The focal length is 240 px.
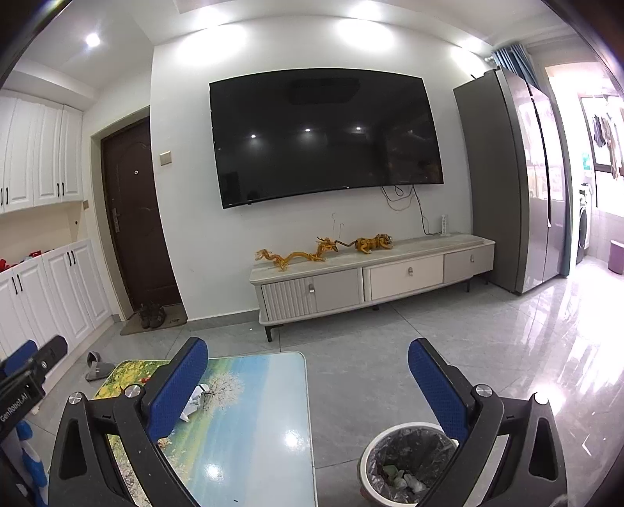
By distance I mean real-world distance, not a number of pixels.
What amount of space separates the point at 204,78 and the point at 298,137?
860 mm

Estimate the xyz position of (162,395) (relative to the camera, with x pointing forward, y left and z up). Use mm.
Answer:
(66, 52, -44)

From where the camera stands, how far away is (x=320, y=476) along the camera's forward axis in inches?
22.54

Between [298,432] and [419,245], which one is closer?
[298,432]

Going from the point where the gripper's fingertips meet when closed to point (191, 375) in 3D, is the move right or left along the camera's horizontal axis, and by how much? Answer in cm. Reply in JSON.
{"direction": "left", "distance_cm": 5.2}

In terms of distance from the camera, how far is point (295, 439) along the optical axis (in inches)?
12.59

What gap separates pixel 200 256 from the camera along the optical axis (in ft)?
4.958

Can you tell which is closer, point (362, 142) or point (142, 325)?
point (362, 142)

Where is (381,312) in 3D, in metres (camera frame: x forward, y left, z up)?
(1.555, -0.495, -0.269)

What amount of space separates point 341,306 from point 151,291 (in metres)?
1.949

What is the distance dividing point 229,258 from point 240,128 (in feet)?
2.804

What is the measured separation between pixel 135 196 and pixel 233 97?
1.451 metres

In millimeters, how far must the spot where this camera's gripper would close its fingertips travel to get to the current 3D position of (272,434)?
317

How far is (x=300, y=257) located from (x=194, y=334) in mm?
967

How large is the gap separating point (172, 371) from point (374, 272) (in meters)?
1.385

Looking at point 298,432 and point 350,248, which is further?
point 350,248

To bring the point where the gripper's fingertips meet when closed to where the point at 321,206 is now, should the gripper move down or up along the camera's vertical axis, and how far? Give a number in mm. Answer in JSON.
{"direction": "up", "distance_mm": 465}

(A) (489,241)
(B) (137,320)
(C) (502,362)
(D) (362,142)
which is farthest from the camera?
(B) (137,320)

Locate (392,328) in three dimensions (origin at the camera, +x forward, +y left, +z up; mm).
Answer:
(1346, -503, -338)

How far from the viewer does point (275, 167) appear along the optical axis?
1346 millimetres

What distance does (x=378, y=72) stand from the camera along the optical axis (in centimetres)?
120.8

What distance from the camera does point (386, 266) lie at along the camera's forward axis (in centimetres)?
138.8

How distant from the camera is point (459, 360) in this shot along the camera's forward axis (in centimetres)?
96.3

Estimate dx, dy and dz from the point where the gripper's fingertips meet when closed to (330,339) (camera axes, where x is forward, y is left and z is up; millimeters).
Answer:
(1228, -131, -354)

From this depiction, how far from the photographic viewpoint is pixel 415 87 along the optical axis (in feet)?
4.135

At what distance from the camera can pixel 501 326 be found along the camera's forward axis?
3.591ft

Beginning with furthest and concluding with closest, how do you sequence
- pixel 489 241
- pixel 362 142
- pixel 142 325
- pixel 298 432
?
pixel 142 325
pixel 489 241
pixel 362 142
pixel 298 432
